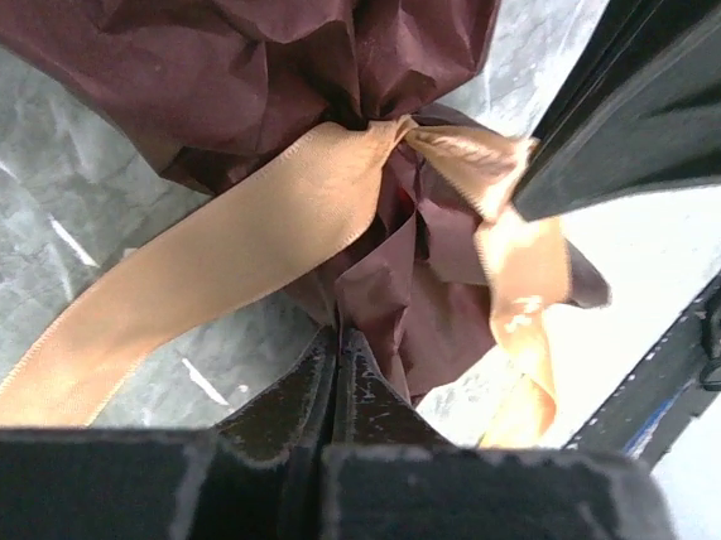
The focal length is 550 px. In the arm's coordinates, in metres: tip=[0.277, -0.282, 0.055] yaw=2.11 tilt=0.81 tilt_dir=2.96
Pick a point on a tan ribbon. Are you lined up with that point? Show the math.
Tan ribbon: at (291, 216)
Going straight down, the gripper lands at: (274, 293)
Offset right in the picture: about -0.018 m (measured in the arm's xy plane; from this camera angle, the point appears right of the landing spot)
Offset up in the picture: about 0.038 m
Picture right, in the arm's axes = (cos(yaw), sin(yaw)) = (cos(2.11), sin(2.11)) = (-0.513, 0.858)
Picture up, in the arm's axes = (-sin(yaw), cos(yaw)) = (-0.858, -0.513)
Move = offset right * picture right + offset up * picture up = -0.018 * (-0.513, 0.858) + 0.038 * (-0.858, -0.513) = (-0.023, -0.035) m
Target = tip + move = (0.277, -0.282) + (-0.023, -0.035) = (0.254, -0.317) m
Distance to move = sqrt((-0.023)^2 + (-0.035)^2) = 0.042 m
Lined up (within 0.02 m)? 0.042 >= 0.02, so no
